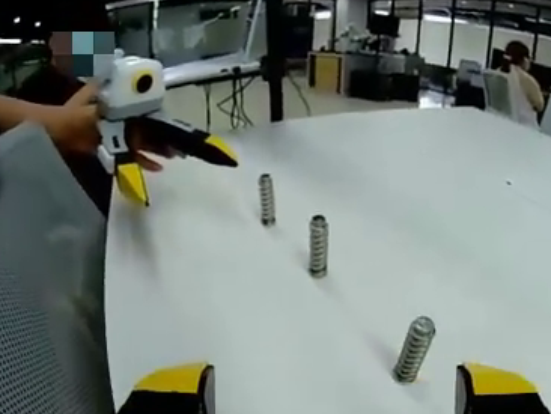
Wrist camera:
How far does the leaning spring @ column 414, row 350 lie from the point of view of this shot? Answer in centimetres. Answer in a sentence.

Judging by eye, the leaning spring @ column 414, row 350 is 16.2 centimeters from the camera.

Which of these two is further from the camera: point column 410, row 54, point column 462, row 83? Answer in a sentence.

Checking point column 410, row 54 against point column 462, row 83, the farther from the camera turns out to be point column 410, row 54.

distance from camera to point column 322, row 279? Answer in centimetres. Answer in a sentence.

From where the picture was taken, point column 322, row 279 is about 27.7 centimeters away.

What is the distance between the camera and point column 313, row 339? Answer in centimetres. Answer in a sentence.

Measured from the camera, point column 313, row 339 is 22.0 centimeters away.

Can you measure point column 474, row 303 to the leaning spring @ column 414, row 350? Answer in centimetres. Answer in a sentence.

The distance separating point column 474, row 303 and the leaning spring @ column 414, row 350 is roughly 11.2 centimeters.

